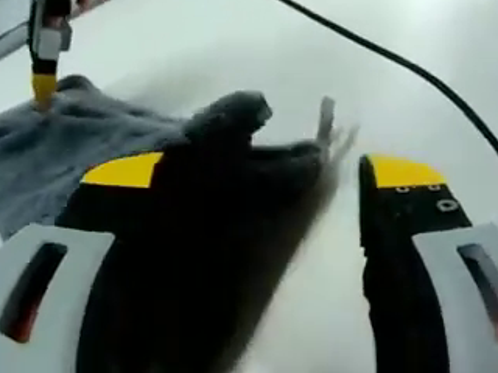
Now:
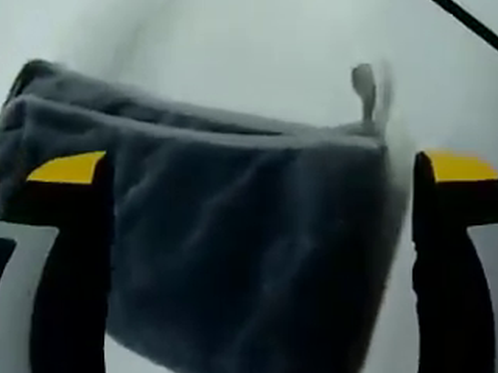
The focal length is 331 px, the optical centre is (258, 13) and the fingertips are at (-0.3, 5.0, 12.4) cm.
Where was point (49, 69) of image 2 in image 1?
[84, 84]
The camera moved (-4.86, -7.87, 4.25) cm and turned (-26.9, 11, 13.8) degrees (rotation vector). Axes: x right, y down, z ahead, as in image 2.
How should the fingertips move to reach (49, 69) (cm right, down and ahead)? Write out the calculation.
Same point in image 1: (84, 84)
Lens distortion: noticeable, but triangulation still works here
Without the rotation = (84, 84) rotated by (26.9, -11, -13.8) degrees = (3, -21)
Disparity in y = -21 - 69 = -90 px
Pixels from centre = -21 - 13 = -34 px
Depth = (focal length * move down - pixels from centre * move ahead) / disparity = (331 * (-7.87) - (-34) * 4.25) / (-90) = (-2604.97 - (-144.5)) / (-90) = -2460.47 / (-90) = 27.3 cm
Right of the camera ≈ -20.5 cm
Down from the camera ≈ 5.4 cm
From the fingertips = (right, down, depth) - fingertips = (-20.5, 5.4, 27.3) - (-0.3, 5.0, 12.4) = (-20.2, 0.4, 14.9) cm
Is that point where the fingertips would close? no
